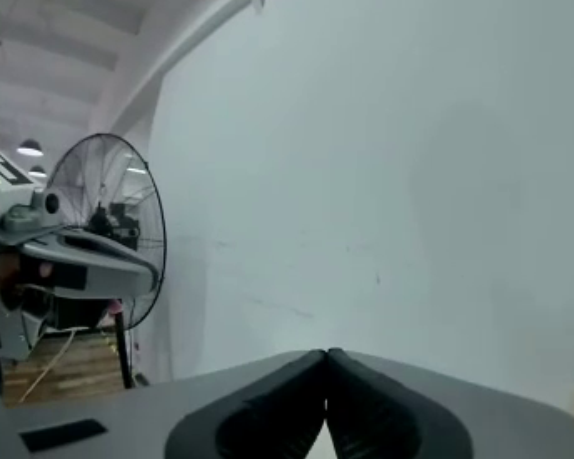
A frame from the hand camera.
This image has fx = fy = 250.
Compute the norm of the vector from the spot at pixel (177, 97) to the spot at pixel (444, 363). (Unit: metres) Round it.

Approximately 1.75 m

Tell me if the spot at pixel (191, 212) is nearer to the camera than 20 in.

No

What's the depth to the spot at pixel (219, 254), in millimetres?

Approximately 925 mm

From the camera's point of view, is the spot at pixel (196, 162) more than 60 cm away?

Yes

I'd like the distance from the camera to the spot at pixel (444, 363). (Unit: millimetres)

Approximately 404 mm

